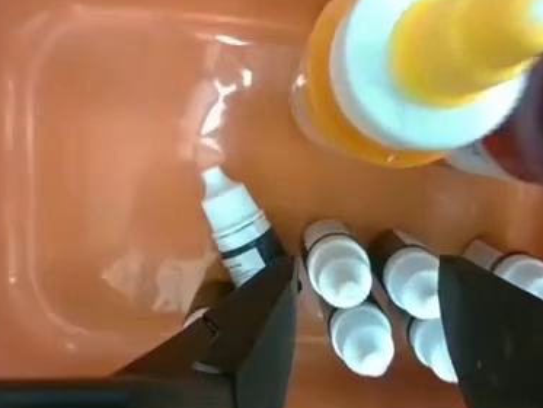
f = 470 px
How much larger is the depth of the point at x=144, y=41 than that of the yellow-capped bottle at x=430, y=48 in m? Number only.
0.102
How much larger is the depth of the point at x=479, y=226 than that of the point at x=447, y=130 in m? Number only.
0.098
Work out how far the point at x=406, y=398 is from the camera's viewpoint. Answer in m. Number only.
0.153
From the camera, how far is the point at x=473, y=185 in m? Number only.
0.160
